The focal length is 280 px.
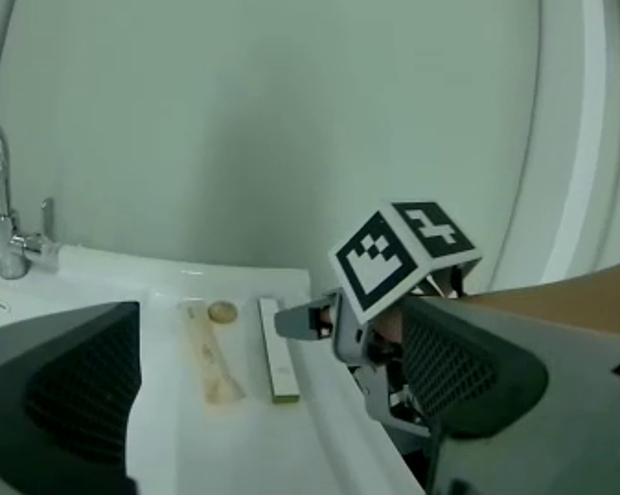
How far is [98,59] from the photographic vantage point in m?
0.378

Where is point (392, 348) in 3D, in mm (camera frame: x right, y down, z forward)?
(60, 75, 206)

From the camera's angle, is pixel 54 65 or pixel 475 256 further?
pixel 54 65

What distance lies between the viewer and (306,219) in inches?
25.50

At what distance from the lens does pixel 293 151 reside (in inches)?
22.55

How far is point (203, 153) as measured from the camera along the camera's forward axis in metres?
0.522

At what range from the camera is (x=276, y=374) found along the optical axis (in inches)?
14.25

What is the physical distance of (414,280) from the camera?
0.166m

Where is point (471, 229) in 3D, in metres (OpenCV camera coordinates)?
(0.511, -0.037, 0.832)

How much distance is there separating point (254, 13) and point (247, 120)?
0.233 m

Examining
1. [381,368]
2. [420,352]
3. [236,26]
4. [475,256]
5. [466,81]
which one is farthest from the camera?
[466,81]

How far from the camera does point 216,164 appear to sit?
53.9cm

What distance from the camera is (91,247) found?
20.81 inches

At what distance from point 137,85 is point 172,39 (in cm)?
12.0

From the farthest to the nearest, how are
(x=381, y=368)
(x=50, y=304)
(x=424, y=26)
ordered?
(x=424, y=26)
(x=50, y=304)
(x=381, y=368)

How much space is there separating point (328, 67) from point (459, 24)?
42.9 centimetres

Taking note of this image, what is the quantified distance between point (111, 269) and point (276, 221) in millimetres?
351

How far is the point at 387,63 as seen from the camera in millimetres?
546

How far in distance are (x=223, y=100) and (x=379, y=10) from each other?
17.07 inches

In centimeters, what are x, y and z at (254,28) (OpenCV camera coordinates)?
(-11.0, -44.0, 43.9)

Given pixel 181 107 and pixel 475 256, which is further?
pixel 181 107

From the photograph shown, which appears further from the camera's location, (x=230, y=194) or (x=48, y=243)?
(x=230, y=194)

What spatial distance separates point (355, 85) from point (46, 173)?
0.728 meters
